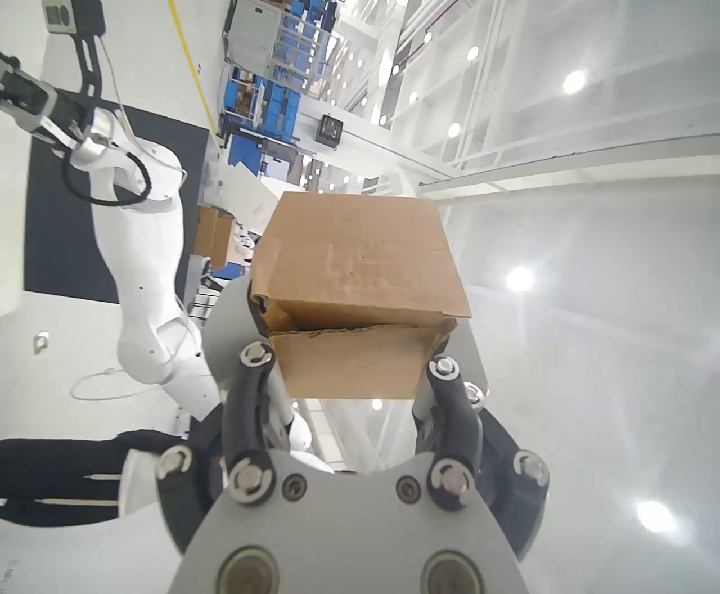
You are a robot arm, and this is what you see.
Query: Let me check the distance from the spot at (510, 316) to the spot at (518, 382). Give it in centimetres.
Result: Just about 122.0 centimetres.
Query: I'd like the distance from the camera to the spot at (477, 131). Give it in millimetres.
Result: The depth is 6196 millimetres.
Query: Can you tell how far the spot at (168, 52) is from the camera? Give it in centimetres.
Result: About 248.4 centimetres.
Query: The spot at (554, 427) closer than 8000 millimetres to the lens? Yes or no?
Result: yes
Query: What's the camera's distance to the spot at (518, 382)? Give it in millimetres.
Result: Approximately 4717 millimetres.
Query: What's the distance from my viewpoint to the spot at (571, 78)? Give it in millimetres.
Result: Around 4199 millimetres.
